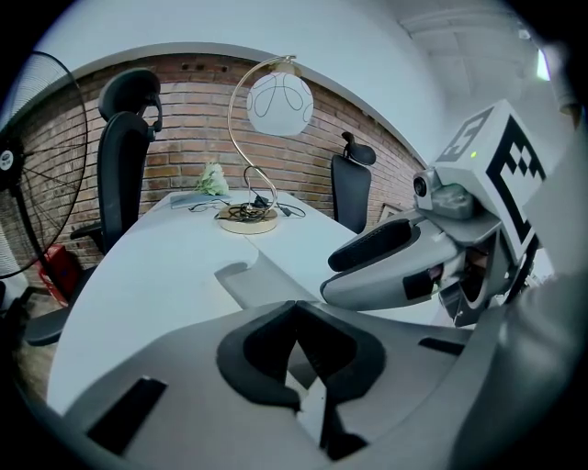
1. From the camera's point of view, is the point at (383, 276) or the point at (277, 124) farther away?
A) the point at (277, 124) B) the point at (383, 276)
A)
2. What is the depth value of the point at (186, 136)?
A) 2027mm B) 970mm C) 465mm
C)
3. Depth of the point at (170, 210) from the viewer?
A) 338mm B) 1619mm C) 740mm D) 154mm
A)
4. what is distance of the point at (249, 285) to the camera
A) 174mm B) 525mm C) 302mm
A)
